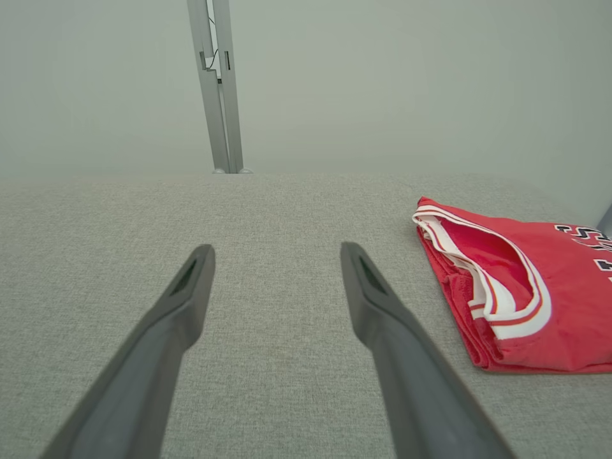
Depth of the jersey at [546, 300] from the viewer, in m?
~0.251m

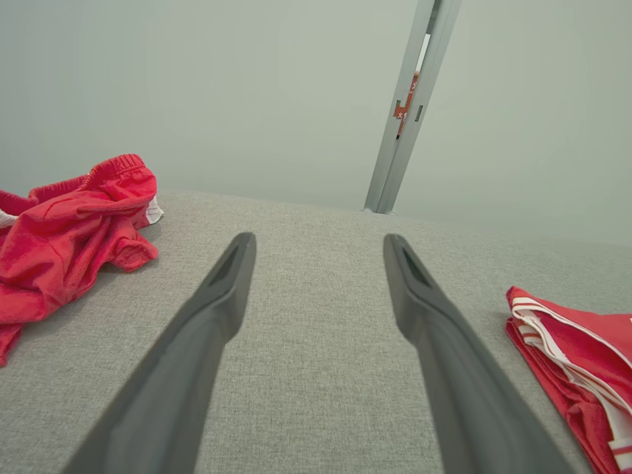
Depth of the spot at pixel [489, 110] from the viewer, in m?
~0.700m

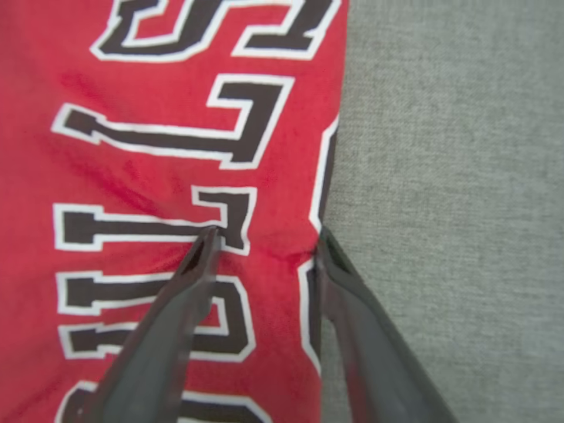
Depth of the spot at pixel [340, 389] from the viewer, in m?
~0.095m

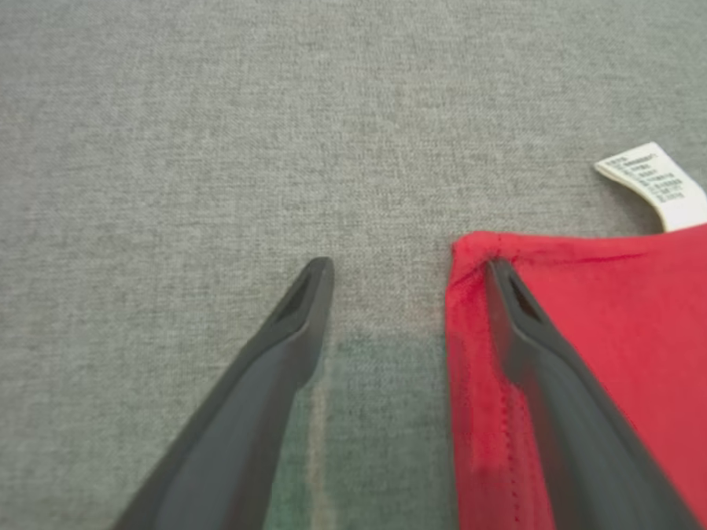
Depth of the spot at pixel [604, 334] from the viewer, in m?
~0.094m

